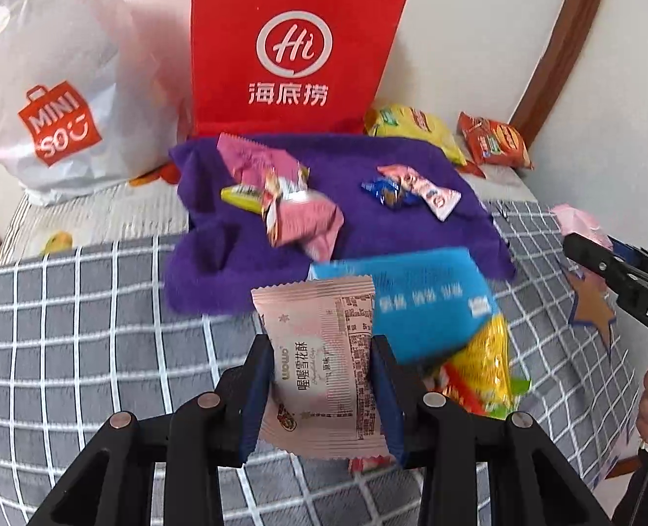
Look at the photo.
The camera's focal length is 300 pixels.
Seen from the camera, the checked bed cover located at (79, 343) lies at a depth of 18.9cm.
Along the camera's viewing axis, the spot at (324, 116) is 35.4cm out.
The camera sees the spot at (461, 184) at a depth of 36.1cm.
